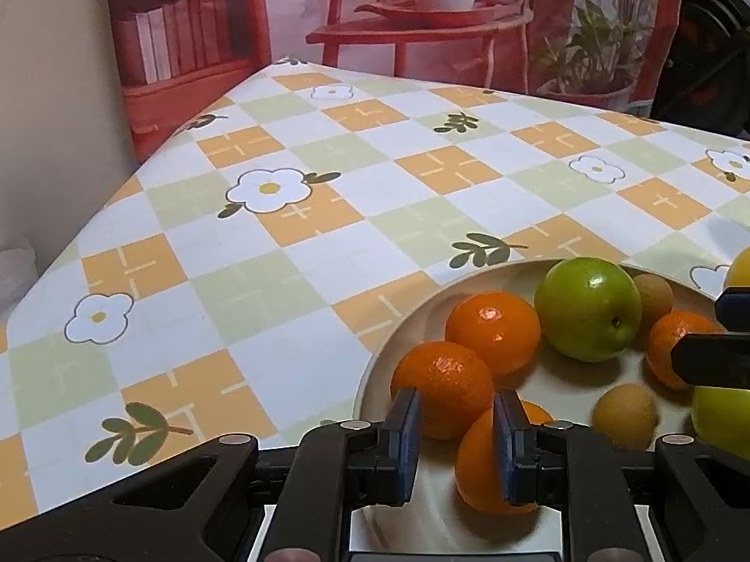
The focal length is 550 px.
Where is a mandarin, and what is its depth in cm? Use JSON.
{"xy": [478, 485], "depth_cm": 15.6}
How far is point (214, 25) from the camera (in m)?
0.634
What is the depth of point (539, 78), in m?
1.082
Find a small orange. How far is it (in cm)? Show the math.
Pixel: (499, 326)
Edges: (462, 301), (533, 355)
Size in pixels = sqrt((533 - 462)^2 + (355 - 301)^2) = 89 px
Physical size ≈ 3.6 cm
Depth = focal length * physical size / size in pixels = 550 * 3.6 / 89 = 22.2 cm
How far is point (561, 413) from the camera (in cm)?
22.3
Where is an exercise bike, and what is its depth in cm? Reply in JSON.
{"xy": [715, 84], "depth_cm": 128.4}
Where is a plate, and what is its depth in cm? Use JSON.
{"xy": [437, 521], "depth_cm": 17.7}
